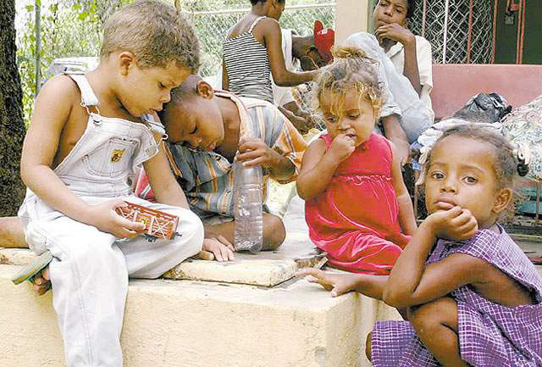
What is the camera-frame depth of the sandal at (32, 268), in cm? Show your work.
Edge pixels: (14, 284), (51, 254)
True size parallel to the image plane: about 14.8 cm
Apparent size = sqrt((51 - 14)^2 + (284 - 254)^2) = 48 px
Focal length: about 670 px
Distance from the camera = focal length * true size / apparent size = 670 * 14.8 / 48 = 206.6 cm
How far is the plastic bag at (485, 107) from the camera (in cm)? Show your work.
Edge pixels: (458, 109), (509, 112)
True size parallel to the image plane: about 34.8 cm
Apparent size = sqrt((509 - 458)^2 + (112 - 109)^2) = 51 px
Distance from the camera = focal length * true size / apparent size = 670 * 34.8 / 51 = 457.2 cm
